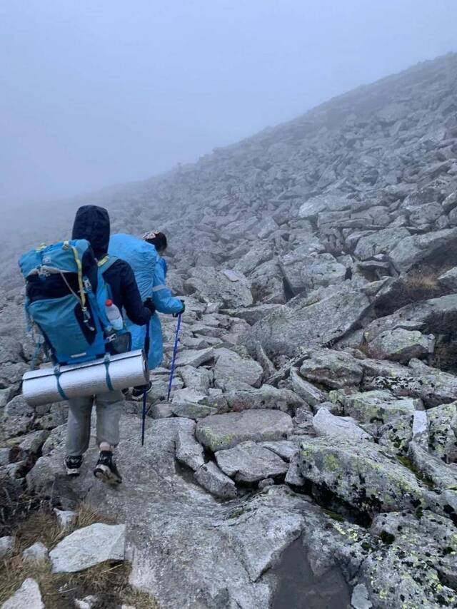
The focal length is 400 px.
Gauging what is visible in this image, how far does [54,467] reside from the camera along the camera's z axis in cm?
548

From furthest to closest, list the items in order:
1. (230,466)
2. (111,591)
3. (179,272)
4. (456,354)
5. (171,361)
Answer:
(179,272), (171,361), (456,354), (230,466), (111,591)

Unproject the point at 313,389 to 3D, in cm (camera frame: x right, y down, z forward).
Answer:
(160, 162, 762)

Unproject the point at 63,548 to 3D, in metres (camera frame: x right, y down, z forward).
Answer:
(-1.61, 2.39, 3.95)

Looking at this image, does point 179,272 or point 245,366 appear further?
point 179,272

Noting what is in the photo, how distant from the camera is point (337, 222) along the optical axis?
1936cm

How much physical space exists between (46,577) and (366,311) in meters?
8.82

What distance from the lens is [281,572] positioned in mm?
3801

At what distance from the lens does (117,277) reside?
4824 mm

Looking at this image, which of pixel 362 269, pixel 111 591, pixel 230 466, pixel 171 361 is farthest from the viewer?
pixel 362 269

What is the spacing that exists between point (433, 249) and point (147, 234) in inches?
370

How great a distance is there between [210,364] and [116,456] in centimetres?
432

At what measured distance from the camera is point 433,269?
12.0 meters

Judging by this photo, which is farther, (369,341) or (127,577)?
(369,341)

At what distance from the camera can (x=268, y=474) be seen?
5.20 m

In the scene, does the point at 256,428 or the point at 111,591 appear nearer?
the point at 111,591

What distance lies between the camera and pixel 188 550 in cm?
404

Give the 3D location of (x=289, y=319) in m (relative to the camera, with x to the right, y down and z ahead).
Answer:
(1.62, 0.41, 10.68)

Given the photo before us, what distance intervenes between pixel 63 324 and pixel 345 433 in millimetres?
4072

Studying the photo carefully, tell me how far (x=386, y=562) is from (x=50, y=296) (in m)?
4.15

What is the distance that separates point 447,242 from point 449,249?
0.26 m

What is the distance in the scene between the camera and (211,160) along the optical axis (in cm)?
5450

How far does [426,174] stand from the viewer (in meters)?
20.4
